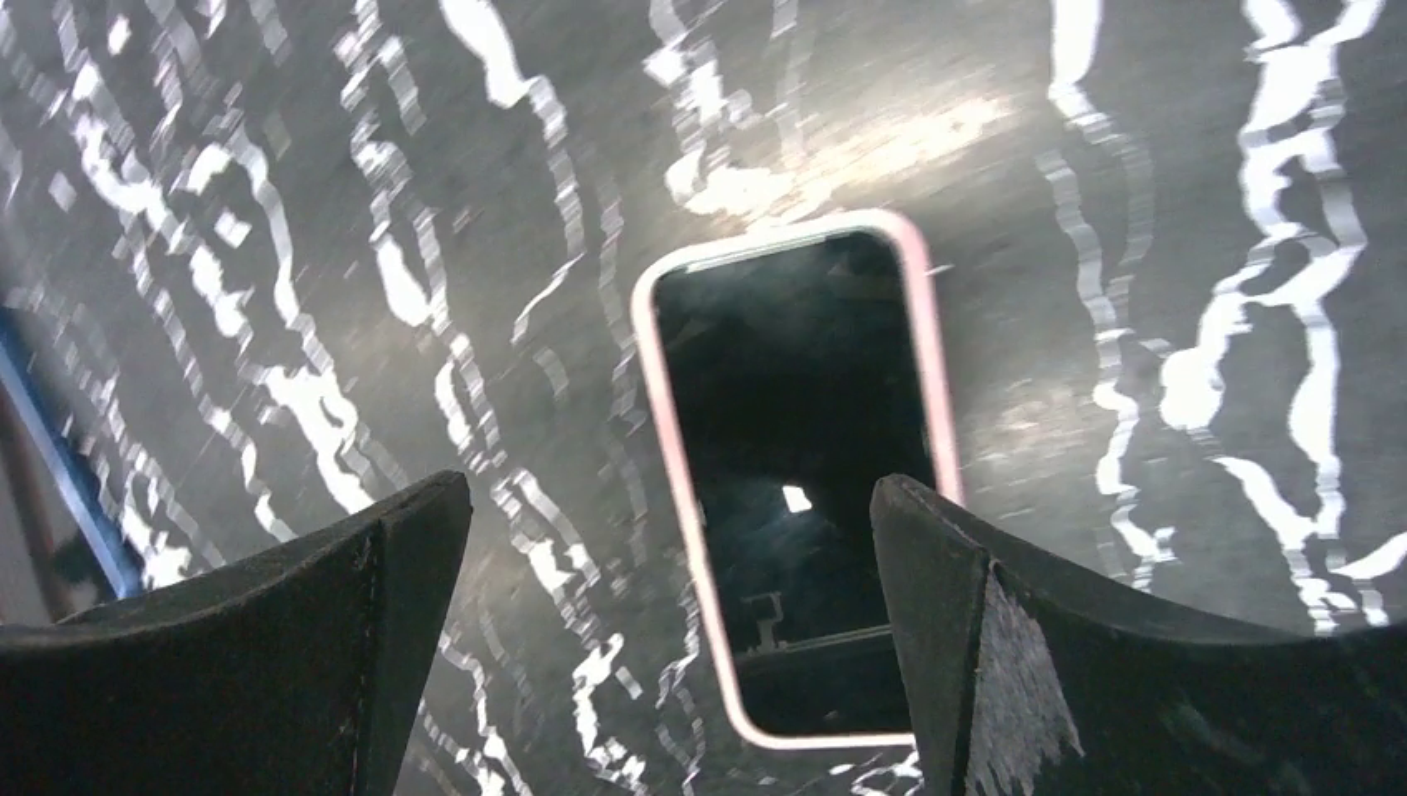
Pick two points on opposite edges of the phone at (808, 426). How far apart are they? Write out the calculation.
Physical span ≈ 15.2 cm
Endpoints: (767, 231), (877, 745)
Span in pixels = √((877 - 767)² + (745 - 231)²) = 526 px
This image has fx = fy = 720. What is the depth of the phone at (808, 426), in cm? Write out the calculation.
Distance from the camera = focal length · physical span / span in pixels = 720 · 15.2 / 526 = 20.8 cm
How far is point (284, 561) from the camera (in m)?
0.096
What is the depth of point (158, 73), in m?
0.226
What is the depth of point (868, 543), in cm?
19.9
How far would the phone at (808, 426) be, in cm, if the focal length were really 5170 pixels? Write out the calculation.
Distance from the camera = focal length · physical span / span in pixels = 5170 · 15.2 / 526 = 149.4 cm
